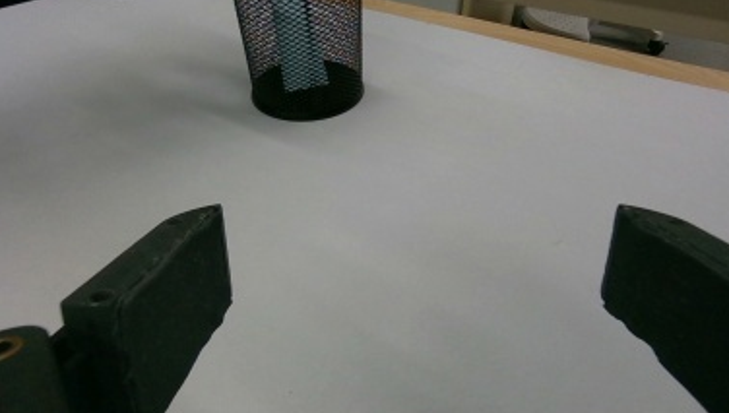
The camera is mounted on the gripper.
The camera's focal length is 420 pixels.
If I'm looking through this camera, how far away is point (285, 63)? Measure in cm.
Approximately 26.2 cm.
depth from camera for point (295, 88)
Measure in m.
Depth: 0.274 m.
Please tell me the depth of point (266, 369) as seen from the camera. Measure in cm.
Estimated at 16.3 cm.
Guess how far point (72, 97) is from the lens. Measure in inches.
Roughly 12.4 in.
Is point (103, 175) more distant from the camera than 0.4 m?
no
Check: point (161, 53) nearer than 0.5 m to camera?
yes
